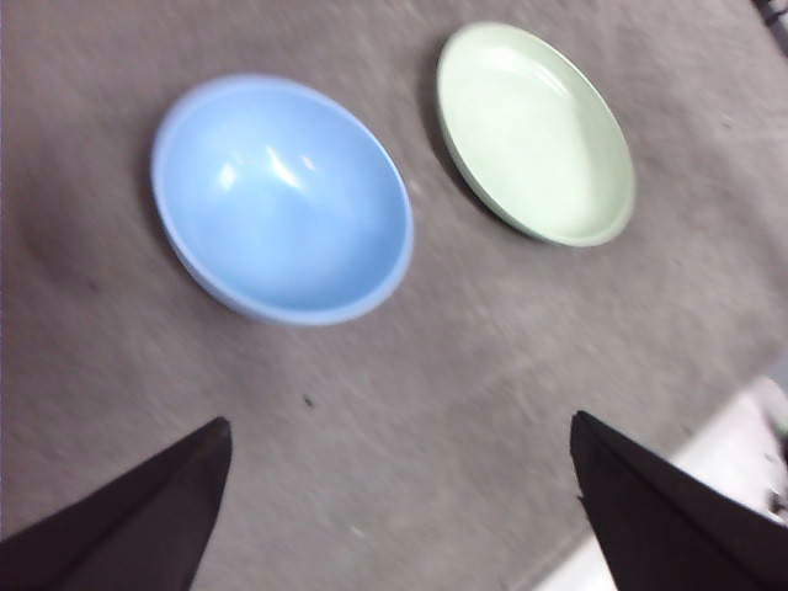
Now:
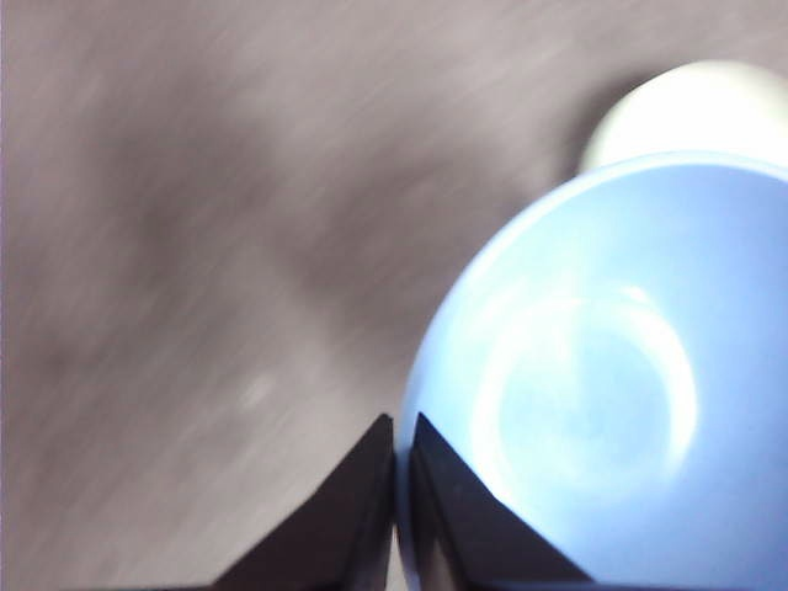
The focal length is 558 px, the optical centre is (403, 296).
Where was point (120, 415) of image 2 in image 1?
[110, 181]
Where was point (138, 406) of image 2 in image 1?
[125, 177]
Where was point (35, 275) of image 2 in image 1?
[40, 72]
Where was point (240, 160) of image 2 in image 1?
[202, 25]
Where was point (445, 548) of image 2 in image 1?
on the gripper
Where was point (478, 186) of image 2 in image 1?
[380, 78]
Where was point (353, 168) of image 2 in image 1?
[288, 47]
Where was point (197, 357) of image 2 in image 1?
hidden
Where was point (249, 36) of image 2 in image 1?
out of view
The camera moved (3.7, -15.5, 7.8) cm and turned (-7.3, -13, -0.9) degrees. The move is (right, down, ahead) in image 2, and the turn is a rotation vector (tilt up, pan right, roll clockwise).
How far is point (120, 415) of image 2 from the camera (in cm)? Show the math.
Same point in image 1: (110, 181)
Lens distortion: small
Without the rotation = (110, 181) rotated by (7.3, 13, 0.9) degrees = (252, 114)
Shift in y = 114 - 415 = -301 px
Pixels from centre = 114 - 296 = -182 px
Depth = (focal length × move down - pixels from centre × move ahead) / shift = (558 × (-15.5) - (-182) × 7.8) / (-301) = (-8649 - (-1419.6)) / (-301) = -7229.4 / (-301) = 24.0 cm
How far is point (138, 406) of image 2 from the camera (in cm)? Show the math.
Same point in image 1: (125, 177)
Lens distortion: small
Without the rotation = (125, 177) rotated by (7.3, 13, 0.9) degrees = (265, 110)
Shift in y = 110 - 406 = -296 px
Pixels from centre = 110 - 296 = -186 px
Depth = (focal length × move down - pixels from centre × move ahead) / shift = (558 × (-15.5) - (-186) × 7.8) / (-296) = (-8649 - (-1450.8)) / (-296) = -7198.2 / (-296) = 24.3 cm
